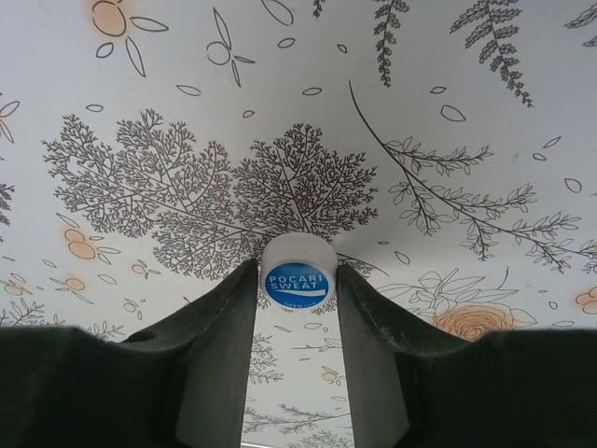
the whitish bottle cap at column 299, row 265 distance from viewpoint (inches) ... 5.3
